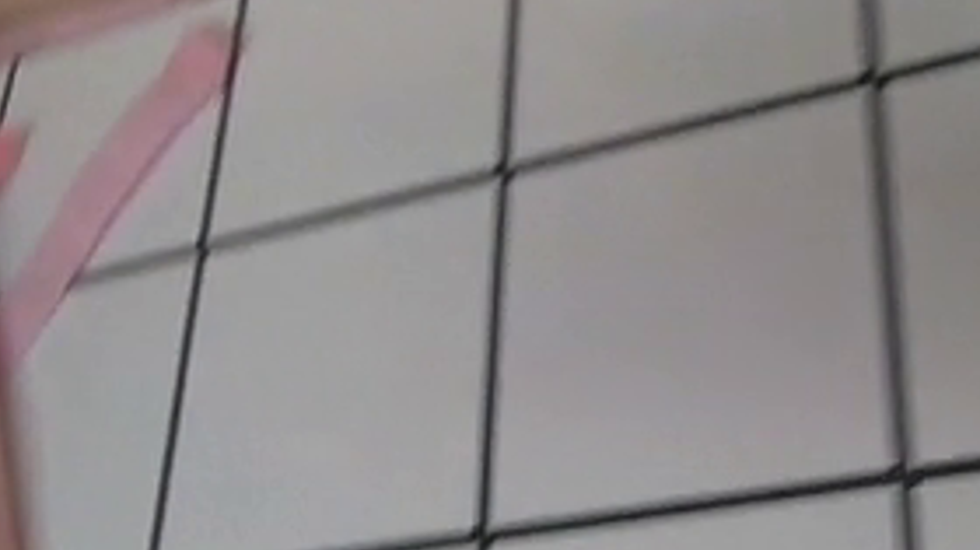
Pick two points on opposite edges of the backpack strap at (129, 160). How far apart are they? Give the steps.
True span ≈ 11.5 cm
Edges: (3, 329), (228, 29)
Span in pixels = sqrt((228 - 3)^2 + (329 - 29)^2) = 375 px
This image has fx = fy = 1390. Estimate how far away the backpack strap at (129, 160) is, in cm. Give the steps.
Distance = focal length * true span / span in pixels = 1390 * 11.5 / 375 = 42.6 cm
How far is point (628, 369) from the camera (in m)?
0.323
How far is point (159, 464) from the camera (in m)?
0.372
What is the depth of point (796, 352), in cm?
30.7
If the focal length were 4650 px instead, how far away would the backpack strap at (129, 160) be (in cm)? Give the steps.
Distance = focal length * true span / span in pixels = 4650 * 11.5 / 375 = 142.6 cm
